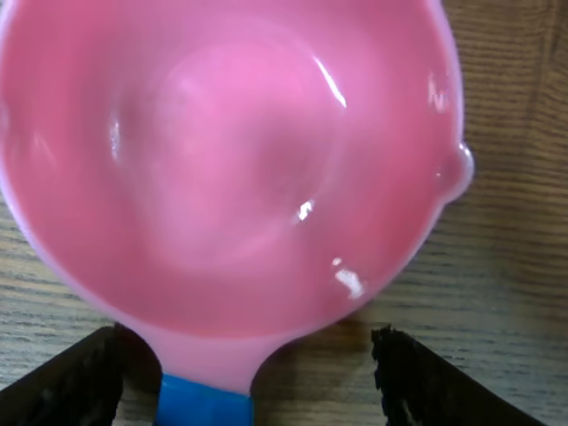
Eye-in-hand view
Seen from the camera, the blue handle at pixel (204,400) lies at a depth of 0.07 m.
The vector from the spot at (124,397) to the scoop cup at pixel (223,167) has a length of 0.07 m.
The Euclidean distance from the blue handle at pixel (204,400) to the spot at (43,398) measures 0.03 m.
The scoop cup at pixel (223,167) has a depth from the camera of 0.09 m.
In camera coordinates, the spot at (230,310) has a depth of 0.07 m.
